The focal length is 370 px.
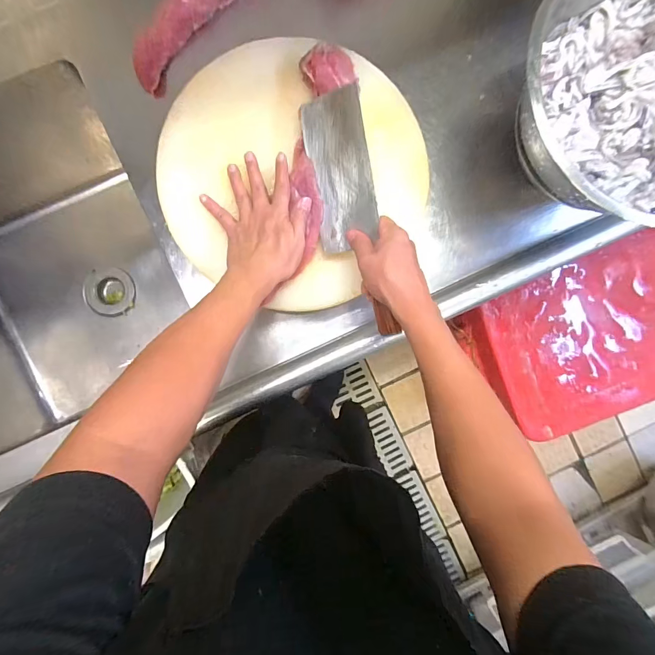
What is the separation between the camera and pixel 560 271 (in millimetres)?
876

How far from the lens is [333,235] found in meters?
0.478

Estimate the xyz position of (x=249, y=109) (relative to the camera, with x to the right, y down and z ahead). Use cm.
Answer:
(-10.5, -29.4, 49.6)

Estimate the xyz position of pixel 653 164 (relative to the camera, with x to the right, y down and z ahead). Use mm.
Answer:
(421, -210, 477)

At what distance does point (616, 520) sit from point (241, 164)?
5.619 ft

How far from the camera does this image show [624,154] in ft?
1.578

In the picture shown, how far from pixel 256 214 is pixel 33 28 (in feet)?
1.577

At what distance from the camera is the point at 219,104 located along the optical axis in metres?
0.496

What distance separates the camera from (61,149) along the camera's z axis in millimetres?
850

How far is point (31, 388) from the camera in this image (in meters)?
0.869

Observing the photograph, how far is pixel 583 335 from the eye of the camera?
880mm

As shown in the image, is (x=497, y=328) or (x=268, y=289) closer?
(x=268, y=289)

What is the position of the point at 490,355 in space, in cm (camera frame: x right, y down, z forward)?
(38.5, 6.6, 87.1)

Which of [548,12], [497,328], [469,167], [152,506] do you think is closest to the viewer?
[152,506]

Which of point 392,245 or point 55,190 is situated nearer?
point 392,245

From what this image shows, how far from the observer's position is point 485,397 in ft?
1.189

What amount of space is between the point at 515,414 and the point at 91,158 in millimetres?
1193

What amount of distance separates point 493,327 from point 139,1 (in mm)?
884

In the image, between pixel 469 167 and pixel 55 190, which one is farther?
pixel 55 190

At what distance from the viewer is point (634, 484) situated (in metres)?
1.412

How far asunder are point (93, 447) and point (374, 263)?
307mm

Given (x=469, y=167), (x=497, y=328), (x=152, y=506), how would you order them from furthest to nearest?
(x=497, y=328) → (x=469, y=167) → (x=152, y=506)

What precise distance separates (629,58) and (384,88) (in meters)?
0.311
